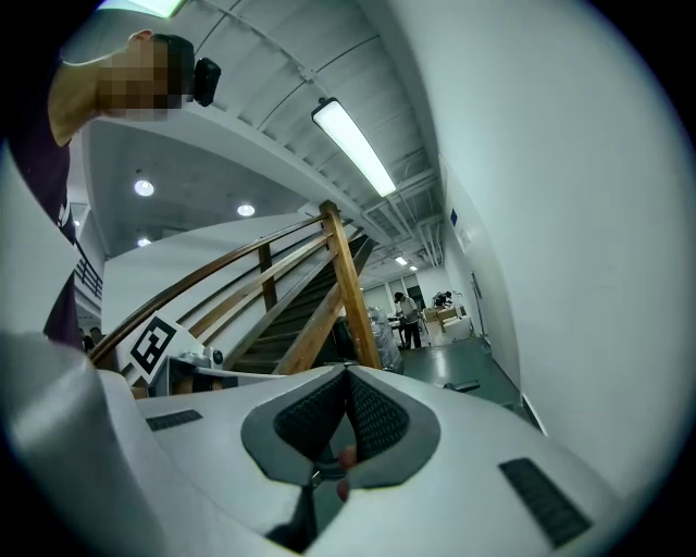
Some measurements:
[request] Pixel (x=423, y=174) is it farther from camera than pixel (x=253, y=161)? (Y/N)
[reply] Y
[request] Between pixel (x=307, y=249) and pixel (x=330, y=307), how far is it? Use m.
[reply] Approx. 0.53 m
[request] Between pixel (x=423, y=174) and pixel (x=465, y=196), how far is it? Use m.
[reply] Approx. 0.79 m
[request] Looking at this photo, what's the depth of pixel (x=247, y=291)? Use m.
[reply] Approx. 0.74 m
[request] At what distance from the camera does pixel (x=465, y=196) appear? Use m.
[reply] Approx. 1.06 m
